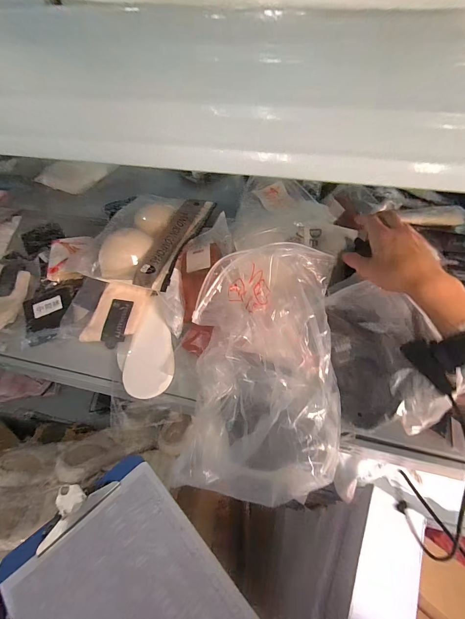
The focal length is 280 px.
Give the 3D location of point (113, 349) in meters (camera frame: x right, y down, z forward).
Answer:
(-0.204, 0.069, 0.487)

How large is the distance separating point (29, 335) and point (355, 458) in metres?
0.837

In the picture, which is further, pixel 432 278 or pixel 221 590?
pixel 221 590

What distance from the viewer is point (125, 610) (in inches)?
13.71

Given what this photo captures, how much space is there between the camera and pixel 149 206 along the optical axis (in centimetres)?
61.5

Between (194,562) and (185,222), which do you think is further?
(185,222)

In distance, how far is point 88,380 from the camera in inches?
18.32

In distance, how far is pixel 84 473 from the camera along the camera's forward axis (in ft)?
2.202

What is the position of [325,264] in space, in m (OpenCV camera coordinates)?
(0.148, -0.072, 0.454)

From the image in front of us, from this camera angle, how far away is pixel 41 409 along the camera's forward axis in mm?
964

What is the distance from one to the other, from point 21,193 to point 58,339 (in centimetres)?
61.2

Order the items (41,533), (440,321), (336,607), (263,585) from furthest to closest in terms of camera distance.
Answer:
1. (263,585)
2. (336,607)
3. (41,533)
4. (440,321)

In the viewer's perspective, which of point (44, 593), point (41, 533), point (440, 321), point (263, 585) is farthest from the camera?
point (263, 585)

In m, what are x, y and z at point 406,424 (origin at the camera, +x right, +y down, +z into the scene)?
(0.234, 0.156, 0.383)

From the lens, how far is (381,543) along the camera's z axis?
1.944 ft

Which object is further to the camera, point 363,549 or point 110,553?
point 363,549

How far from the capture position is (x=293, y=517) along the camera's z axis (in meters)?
0.839

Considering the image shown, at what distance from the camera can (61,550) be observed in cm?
38.3

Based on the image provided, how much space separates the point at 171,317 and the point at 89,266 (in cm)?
18.4

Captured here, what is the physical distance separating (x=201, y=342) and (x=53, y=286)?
0.328 m

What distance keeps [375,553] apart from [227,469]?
47.4 centimetres

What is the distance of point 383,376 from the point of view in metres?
0.379

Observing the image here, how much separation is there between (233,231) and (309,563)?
798 millimetres
